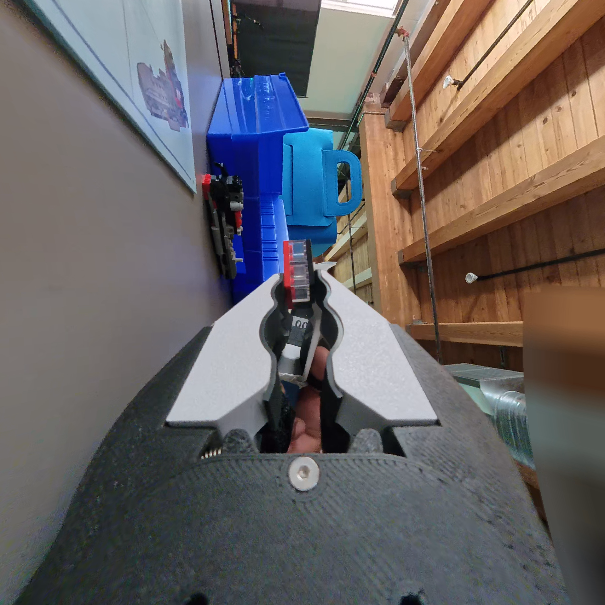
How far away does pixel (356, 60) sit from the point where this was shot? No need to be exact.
Roughly 386cm.
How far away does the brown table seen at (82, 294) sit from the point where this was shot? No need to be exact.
Roughly 7cm.
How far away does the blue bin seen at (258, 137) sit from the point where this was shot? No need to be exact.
Roughly 24cm.
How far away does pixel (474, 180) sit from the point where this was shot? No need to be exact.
Roughly 308cm.
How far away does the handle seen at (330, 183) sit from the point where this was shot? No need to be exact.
Roughly 68cm.
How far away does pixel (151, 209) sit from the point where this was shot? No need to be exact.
Roughly 12cm.
